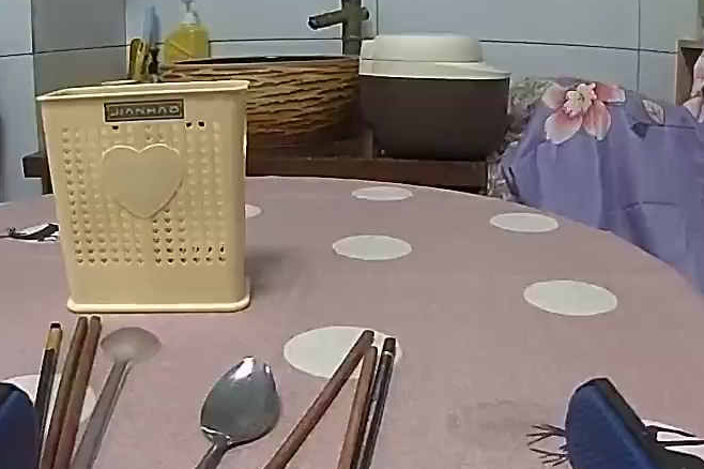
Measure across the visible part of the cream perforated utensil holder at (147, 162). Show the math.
Physical size: about 13.1 cm
Edge pixels: (56, 198), (244, 195)
Apparent size = sqrt((244 - 56)^2 + (198 - 195)^2) = 188 px
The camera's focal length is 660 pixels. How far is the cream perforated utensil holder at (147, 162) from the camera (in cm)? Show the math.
Depth = focal length * physical size / apparent size = 660 * 13.1 / 188 = 46.0 cm
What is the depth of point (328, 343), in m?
0.406
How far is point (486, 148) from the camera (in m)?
0.979
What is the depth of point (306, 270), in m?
0.537
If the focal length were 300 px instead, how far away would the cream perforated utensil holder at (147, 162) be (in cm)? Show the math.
Depth = focal length * physical size / apparent size = 300 * 13.1 / 188 = 20.9 cm
